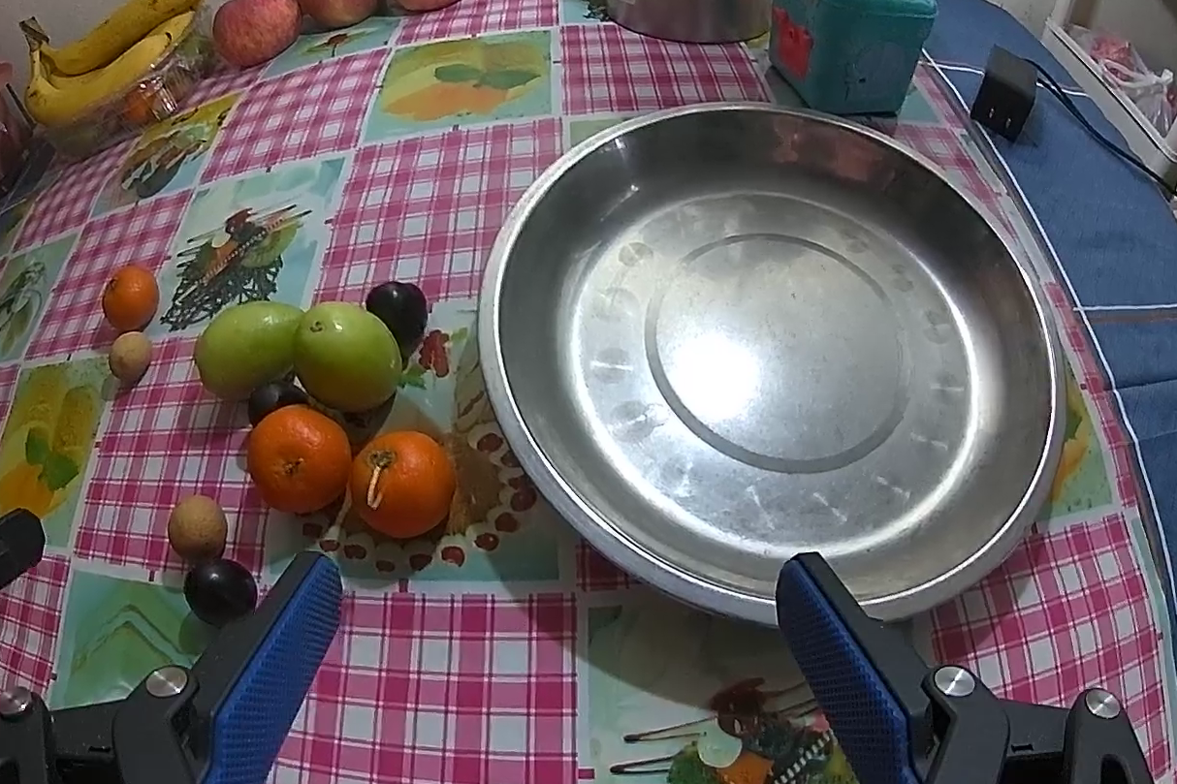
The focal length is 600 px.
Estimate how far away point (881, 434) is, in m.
0.205
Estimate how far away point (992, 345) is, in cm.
20.3
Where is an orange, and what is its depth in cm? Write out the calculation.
Pixel: (403, 476)
Edge pixels: (402, 431), (402, 539)
Size in the image = 539 − 431 = 108 px
Physical size ≈ 3.6 cm
Distance from the camera = focal length × physical size ÷ size in the image = 600 × 3.6 ÷ 108 = 20.0 cm
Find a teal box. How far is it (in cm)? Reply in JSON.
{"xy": [850, 34], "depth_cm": 23.9}
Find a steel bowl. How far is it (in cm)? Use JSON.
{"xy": [753, 340], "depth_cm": 23.0}
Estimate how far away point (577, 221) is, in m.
0.248
